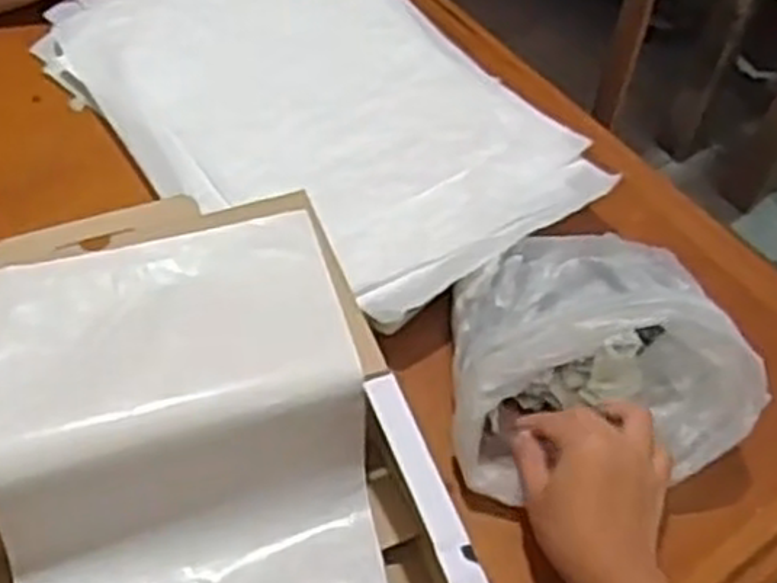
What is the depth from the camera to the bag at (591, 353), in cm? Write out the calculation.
Opposite edges: (453, 373), (767, 373)
Real size across the view ~ 19.7 cm
Apparent size = 767 - 453 = 314 px
Focal length ~ 1000 px
Distance = focal length * real size / apparent size = 1000 * 19.7 / 314 = 62.7 cm
